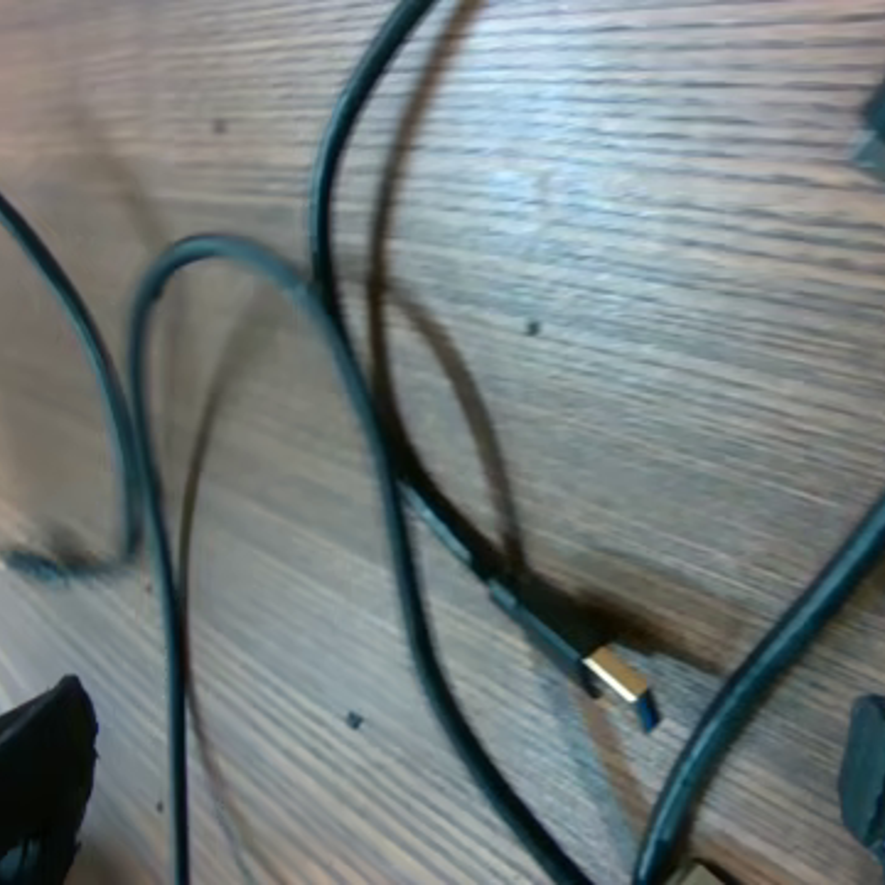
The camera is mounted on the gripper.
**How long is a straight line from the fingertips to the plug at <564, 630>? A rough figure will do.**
0.05 m.

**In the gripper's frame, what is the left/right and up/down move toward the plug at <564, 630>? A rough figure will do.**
Right by 0.01 m, then down by 0.02 m.

